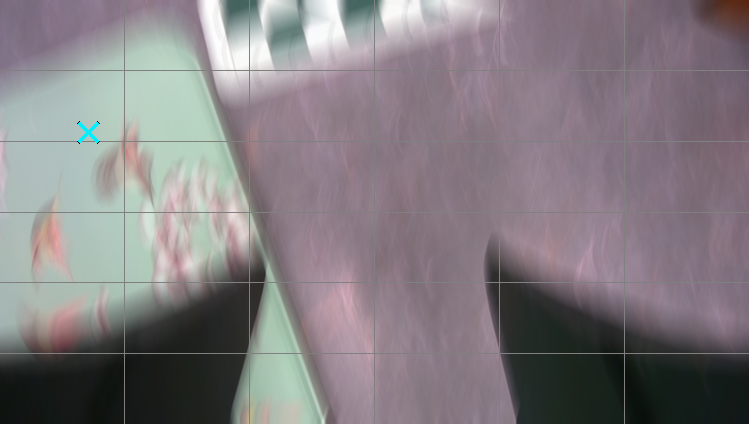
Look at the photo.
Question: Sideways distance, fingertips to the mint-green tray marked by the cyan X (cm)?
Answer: left by 27.6

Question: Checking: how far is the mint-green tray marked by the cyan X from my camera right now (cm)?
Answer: 36.2

